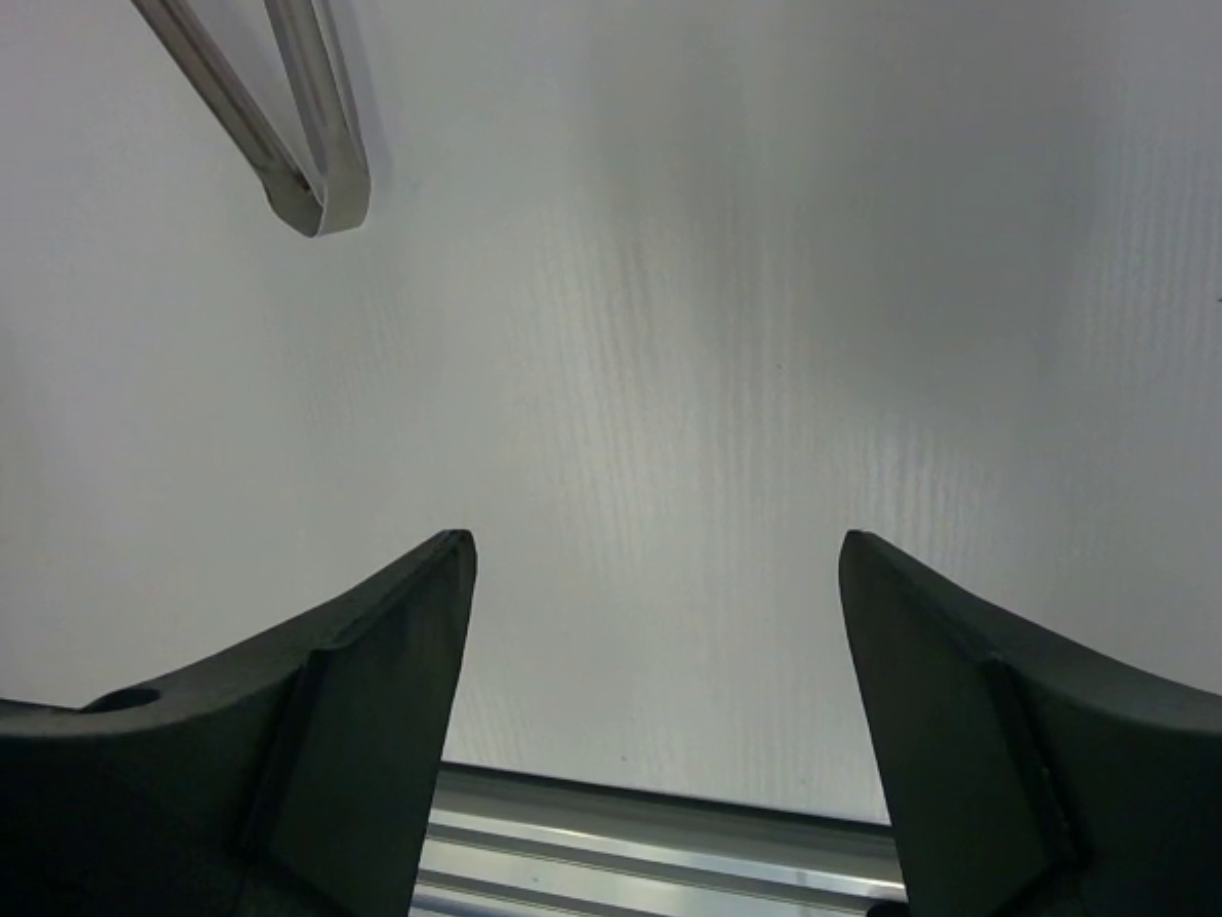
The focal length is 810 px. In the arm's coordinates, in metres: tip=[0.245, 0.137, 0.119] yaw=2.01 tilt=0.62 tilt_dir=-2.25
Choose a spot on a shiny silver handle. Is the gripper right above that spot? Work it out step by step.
Shiny silver handle: pixel (320, 204)
Going straight down, the gripper lands at: (762, 399)
Offset right in the picture ≈ -0.142 m
Offset up in the picture ≈ 0.059 m
Picture right, in the arm's axes = (cos(yaw), sin(yaw)) = (cos(2.01), sin(2.01)) = (-0.425, 0.905)
Picture up, in the arm's axes = (-sin(yaw), cos(yaw)) = (-0.905, -0.425)
Move = offset right * picture right + offset up * picture up = -0.142 * (-0.425, 0.905) + 0.059 * (-0.905, -0.425) = (0.007, -0.154) m
New position = tip + move = (0.245, 0.137) + (0.007, -0.154) = (0.252, -0.017) m
Length of the move = sqrt(0.007^2 + (-0.154)^2) = 0.154 m
Lined up (within 0.02 m)? 0.154 >= 0.02, so no
